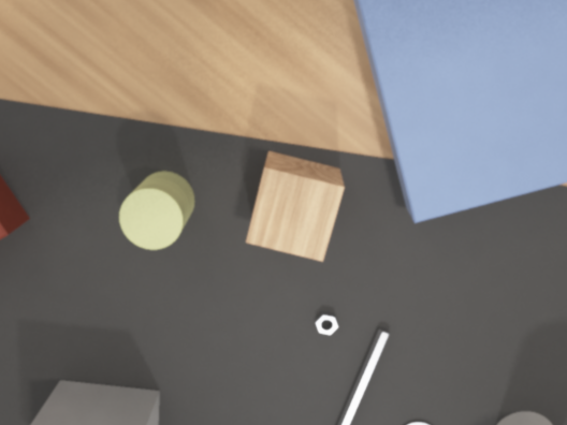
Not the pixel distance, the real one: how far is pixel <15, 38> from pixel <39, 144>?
5.0cm
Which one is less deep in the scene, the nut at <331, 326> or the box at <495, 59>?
The box
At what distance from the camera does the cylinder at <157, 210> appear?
28.0cm
